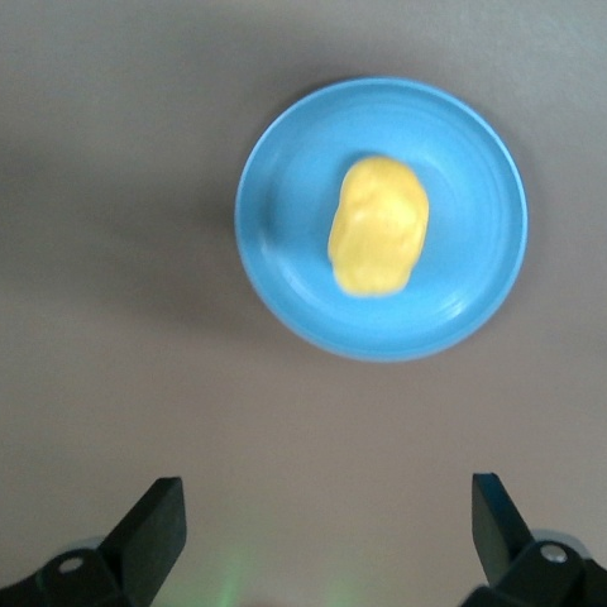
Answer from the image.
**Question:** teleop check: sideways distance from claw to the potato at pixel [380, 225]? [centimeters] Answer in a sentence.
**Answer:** Taken left-right from the claw, the potato at pixel [380, 225] is located 2.3cm right.

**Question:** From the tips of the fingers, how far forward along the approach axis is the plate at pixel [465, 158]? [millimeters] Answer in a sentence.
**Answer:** The remaining forward travel before the fingers are even with the plate at pixel [465, 158] is 164mm.

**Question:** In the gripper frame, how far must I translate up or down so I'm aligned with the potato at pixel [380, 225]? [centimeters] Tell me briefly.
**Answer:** Shift 9.2cm up.

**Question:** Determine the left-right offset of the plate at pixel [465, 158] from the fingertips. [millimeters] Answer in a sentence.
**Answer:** The TCP must translate sideways to align with the plate at pixel [465, 158], by 79mm right.

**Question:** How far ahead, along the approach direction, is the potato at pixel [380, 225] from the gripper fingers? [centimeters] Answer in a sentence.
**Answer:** The forward offset of the potato at pixel [380, 225] from the gripper's fingertips along the approach axis is 14.0cm.

